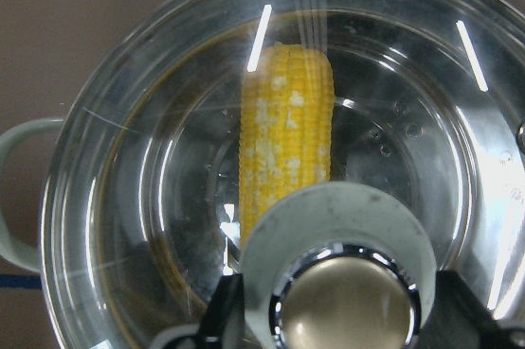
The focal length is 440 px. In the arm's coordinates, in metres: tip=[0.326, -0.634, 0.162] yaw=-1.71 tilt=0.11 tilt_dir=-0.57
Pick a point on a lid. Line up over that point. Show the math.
Lid: at (461, 115)
Spot straight below the gripper: (337, 290)
Offset right in the picture ≈ 0.078 m
Offset up in the picture ≈ 0.064 m
Picture right, in the arm's axes = (cos(yaw), sin(yaw)) = (cos(-1.71), sin(-1.71)) = (-0.139, -0.990)
Picture up, in the arm's axes = (-sin(yaw), cos(yaw)) = (0.990, -0.139)
Move = offset right × picture right + offset up × picture up = 0.078 × (-0.139, -0.990) + 0.064 × (0.990, -0.139) = (0.053, -0.086) m
New position = tip + move = (0.326, -0.634) + (0.053, -0.086) = (0.379, -0.720) m
Length of the move = √(0.053² + (-0.086)²) = 0.101 m
Lined up before the move (within 0.02 m)? 0.101 ≥ 0.02, so no
